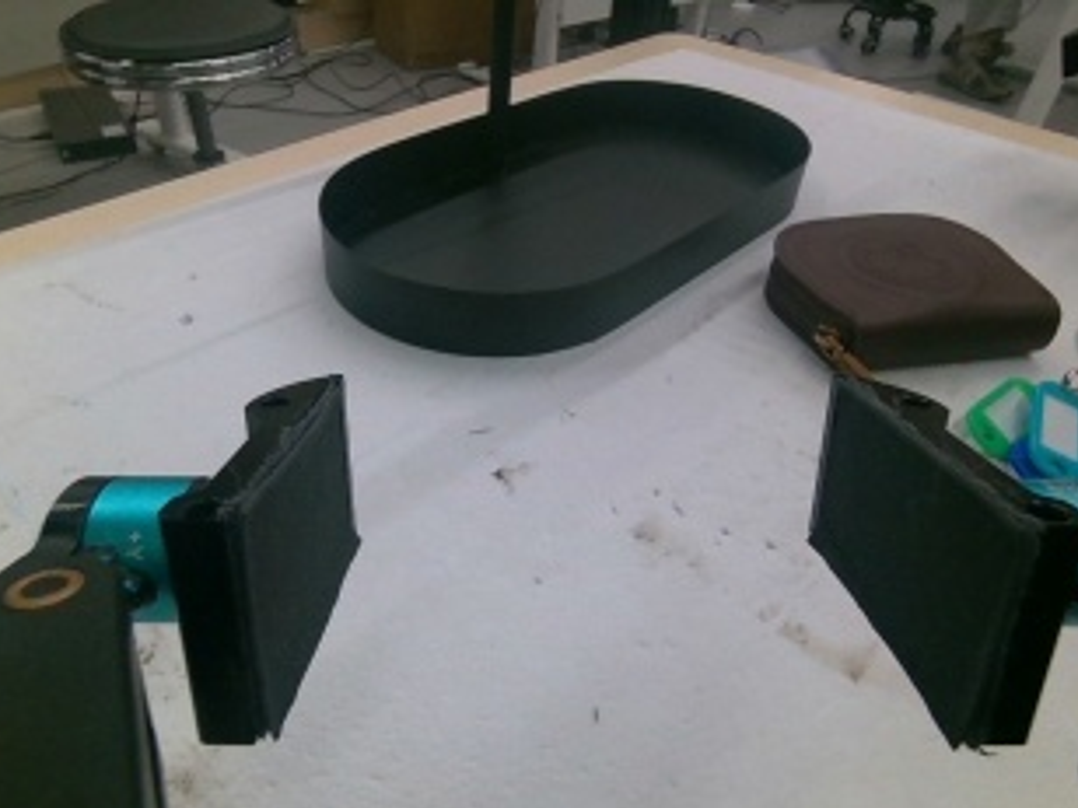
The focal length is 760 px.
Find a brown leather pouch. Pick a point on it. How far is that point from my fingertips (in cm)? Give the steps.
Where the fingertips would meet: at (582, 470), depth ≈ 11.4 cm
Brown leather pouch: at (897, 285), depth ≈ 31.3 cm
Ahead = object depth - fingertip depth = 31.3 - 11.4 = 19.9 cm
Right of the fingertips ≈ 14.7 cm
Down from the fingertips ≈ -6.3 cm
Straight-line distance = √(ahead² + right² + down²) = √(19.9² + 14.7² + (-6.3)²) = 25.5 cm
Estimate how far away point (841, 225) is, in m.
0.35
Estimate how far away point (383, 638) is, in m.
0.21
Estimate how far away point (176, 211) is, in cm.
38.5
